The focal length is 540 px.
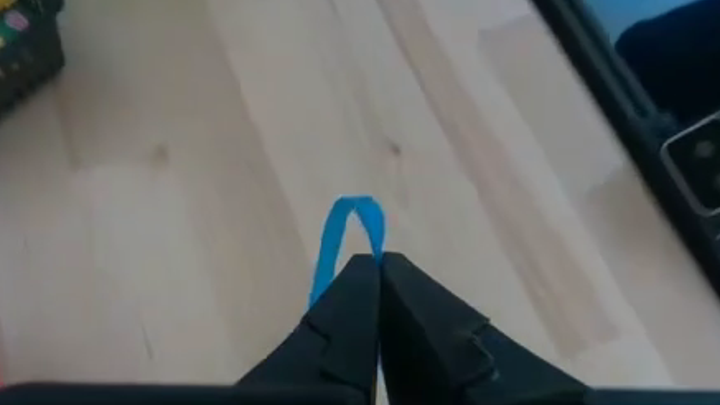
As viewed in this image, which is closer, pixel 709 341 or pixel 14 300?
pixel 14 300

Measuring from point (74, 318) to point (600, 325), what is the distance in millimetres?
250

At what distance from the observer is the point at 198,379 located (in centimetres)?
23.4

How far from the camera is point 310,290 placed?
25.4 centimetres

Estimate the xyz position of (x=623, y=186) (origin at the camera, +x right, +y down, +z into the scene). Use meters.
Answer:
(0.143, -0.009, 0.299)

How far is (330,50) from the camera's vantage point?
0.299m

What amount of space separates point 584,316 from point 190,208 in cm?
20.1

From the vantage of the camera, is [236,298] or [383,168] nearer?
[236,298]

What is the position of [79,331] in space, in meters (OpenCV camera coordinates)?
(-0.126, 0.058, 0.232)

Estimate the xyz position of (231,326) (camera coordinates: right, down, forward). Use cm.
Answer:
(-5.9, 5.7, 24.3)

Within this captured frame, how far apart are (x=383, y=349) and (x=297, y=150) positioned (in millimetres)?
195

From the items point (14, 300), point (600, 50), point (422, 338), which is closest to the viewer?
point (422, 338)

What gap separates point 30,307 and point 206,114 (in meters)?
0.124

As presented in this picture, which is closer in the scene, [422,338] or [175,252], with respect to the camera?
[422,338]

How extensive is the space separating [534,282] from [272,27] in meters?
0.197

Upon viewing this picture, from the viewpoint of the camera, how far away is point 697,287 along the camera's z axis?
0.940ft

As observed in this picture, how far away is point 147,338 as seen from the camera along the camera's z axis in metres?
0.236

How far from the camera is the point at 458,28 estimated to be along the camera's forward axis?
12.48 inches

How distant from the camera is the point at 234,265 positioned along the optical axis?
25.2 cm

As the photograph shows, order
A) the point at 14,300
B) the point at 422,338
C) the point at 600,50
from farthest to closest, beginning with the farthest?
the point at 600,50 > the point at 14,300 > the point at 422,338

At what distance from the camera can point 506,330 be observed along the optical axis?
0.263 meters

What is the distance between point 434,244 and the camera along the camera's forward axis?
0.889ft

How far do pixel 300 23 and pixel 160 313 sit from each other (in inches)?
6.89
